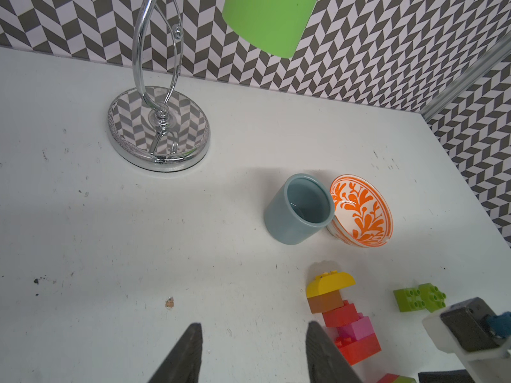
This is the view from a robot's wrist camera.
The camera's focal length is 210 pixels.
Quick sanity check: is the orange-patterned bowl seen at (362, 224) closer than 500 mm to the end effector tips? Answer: yes
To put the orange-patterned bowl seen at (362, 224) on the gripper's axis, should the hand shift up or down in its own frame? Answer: down
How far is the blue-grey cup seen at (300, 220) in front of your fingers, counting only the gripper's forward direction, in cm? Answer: 16.6
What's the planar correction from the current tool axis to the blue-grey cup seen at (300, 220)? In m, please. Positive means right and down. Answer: (0.069, 0.045)
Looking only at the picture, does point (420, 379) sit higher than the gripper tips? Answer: no
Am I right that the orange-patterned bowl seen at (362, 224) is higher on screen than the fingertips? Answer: yes
